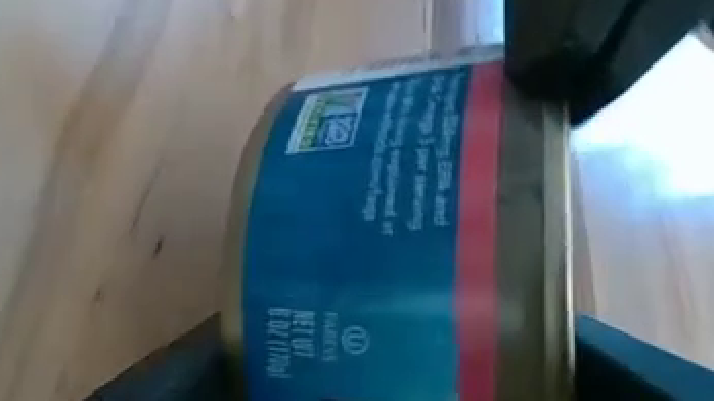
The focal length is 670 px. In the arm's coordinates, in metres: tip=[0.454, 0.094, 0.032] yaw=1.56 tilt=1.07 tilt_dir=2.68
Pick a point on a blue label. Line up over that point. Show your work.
Blue label: at (350, 250)
Where the gripper would land: (269, 394)
Error right in the picture ≈ -0.027 m (measured in the arm's xy plane; from this camera angle, the point appears right of the landing spot)
Error up in the picture ≈ -0.002 m
Picture right, in the arm's axes = (cos(yaw), sin(yaw)) = (cos(1.56), sin(1.56)) = (0.011, 1.000)
Picture up, in the arm's axes = (-sin(yaw), cos(yaw)) = (-1.000, 0.011)
Move = error right · picture right + error up · picture up = -0.027 · (0.011, 1.000) + (-0.002) · (-1.000, 0.011) = (0.002, -0.027) m
New position = tip + move = (0.454, 0.094) + (0.002, -0.027) = (0.456, 0.067) m
Distance to move = √(0.002² + (-0.027)²) = 0.027 m
Lined up before the move (within 0.02 m)? 0.027 ≥ 0.02, so no
